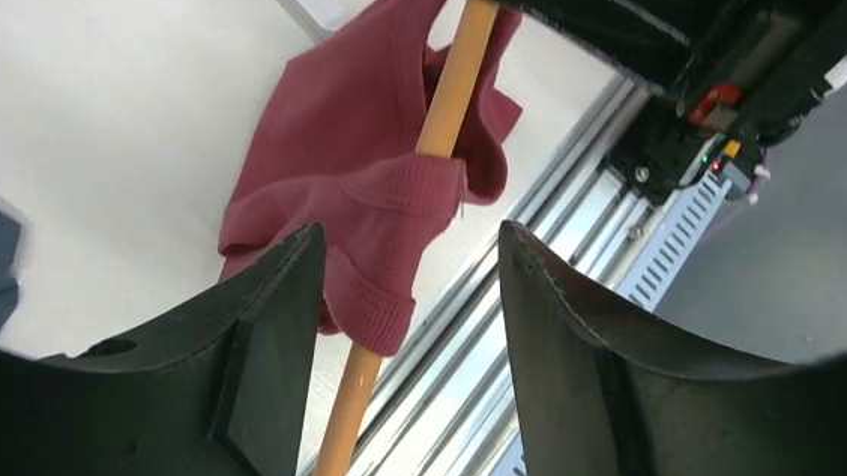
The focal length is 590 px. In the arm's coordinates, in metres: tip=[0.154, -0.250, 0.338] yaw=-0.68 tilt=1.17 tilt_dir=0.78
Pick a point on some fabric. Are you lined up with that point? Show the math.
Fabric: at (359, 180)
Where the gripper would land if it went straight down: (377, 255)
Gap right in the image ≈ -0.004 m
Gap up in the image ≈ 0.027 m
Image right, in the arm's axes = (cos(yaw), sin(yaw)) = (cos(-0.68), sin(-0.68)) = (0.778, -0.629)
Image up, in the arm's axes = (-sin(yaw), cos(yaw)) = (0.629, 0.778)
Move = gap right × image right + gap up × image up = -0.004 × (0.778, -0.629) + 0.027 × (0.629, 0.778) = (0.014, 0.024) m
Goal = tip + move = (0.154, -0.250) + (0.014, 0.024) = (0.168, -0.226) m
Length of the move = √(0.014² + 0.024²) = 0.028 m
Lined up (within 0.02 m)? 0.028 ≥ 0.02, so no
